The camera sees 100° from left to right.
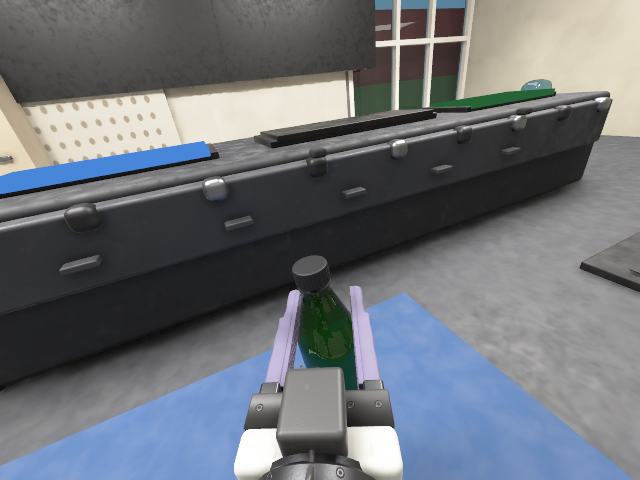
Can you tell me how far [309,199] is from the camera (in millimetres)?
671

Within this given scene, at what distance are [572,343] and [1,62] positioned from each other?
10.891ft

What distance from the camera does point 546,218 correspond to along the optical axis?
1.002m

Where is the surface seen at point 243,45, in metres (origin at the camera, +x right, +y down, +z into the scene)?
(-0.671, -1.706, 2.367)

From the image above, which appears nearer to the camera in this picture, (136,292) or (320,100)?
(136,292)

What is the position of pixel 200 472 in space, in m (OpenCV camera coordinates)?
(-0.180, 0.351, 0.407)

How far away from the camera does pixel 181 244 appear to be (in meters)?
0.586

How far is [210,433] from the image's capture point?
454 millimetres

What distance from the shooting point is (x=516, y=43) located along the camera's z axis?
303.3cm

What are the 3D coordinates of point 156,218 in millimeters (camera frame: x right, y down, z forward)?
(-331, -44, 546)

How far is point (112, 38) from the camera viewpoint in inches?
79.82

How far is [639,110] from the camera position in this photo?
7.720ft

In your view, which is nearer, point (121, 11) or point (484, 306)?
point (484, 306)

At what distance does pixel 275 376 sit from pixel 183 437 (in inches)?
16.30

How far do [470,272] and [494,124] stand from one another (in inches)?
18.40

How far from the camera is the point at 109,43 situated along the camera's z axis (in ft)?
6.663

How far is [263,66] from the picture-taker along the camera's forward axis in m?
2.490

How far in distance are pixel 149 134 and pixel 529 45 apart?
3.997 m

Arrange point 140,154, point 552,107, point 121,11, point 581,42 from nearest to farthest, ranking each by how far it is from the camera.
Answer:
point 140,154 < point 552,107 < point 121,11 < point 581,42

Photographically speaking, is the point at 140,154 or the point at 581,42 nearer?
the point at 140,154

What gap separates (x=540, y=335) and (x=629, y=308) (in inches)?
9.23

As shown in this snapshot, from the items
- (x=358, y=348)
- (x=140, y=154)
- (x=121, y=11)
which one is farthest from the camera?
(x=121, y=11)

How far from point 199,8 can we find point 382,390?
9.737 feet
